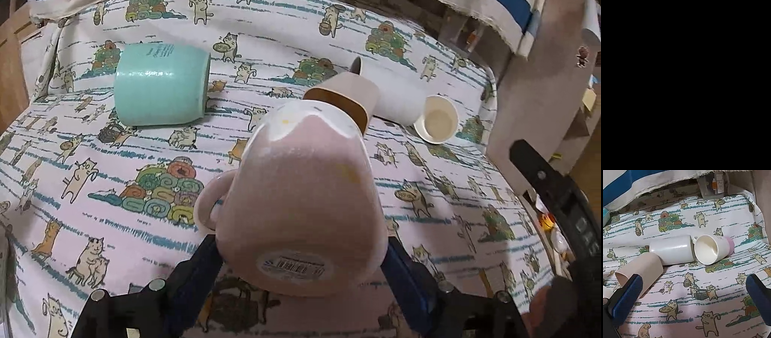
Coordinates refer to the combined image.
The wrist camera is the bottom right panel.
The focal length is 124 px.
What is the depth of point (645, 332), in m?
0.148
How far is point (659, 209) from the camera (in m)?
0.401
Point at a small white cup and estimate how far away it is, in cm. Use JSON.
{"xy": [711, 249], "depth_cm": 36.2}
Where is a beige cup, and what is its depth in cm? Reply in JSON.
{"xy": [642, 270], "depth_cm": 24.6}
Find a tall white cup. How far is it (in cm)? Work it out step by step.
Pixel: (672, 249)
Endpoints: (655, 253), (693, 247)
Size in the image = sqrt((693 - 655)^2 + (253 - 247)^2) = 38 px
True size ≈ 10.0 cm
Distance from the camera = focal length * true size / size in the image = 124 * 10.0 / 38 = 32.6 cm
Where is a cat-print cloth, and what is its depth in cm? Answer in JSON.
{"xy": [694, 315], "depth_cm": 17.8}
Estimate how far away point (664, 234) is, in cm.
38.2
